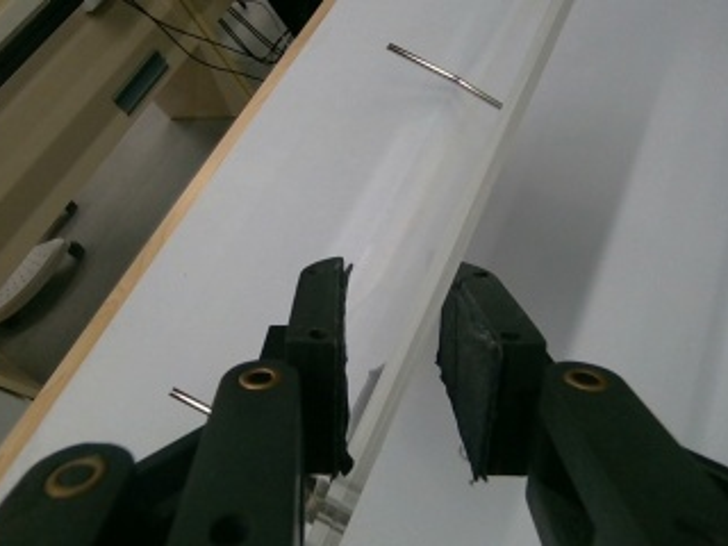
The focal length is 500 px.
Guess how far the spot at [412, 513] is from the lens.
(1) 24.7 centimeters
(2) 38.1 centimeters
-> (1)
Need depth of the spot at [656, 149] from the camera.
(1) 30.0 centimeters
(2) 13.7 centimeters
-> (1)
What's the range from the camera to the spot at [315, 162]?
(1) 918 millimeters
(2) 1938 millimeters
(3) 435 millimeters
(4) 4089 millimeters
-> (3)
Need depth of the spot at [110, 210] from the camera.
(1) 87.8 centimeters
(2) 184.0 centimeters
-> (2)
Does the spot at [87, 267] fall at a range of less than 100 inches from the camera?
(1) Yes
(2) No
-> (1)
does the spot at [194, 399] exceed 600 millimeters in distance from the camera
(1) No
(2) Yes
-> (1)
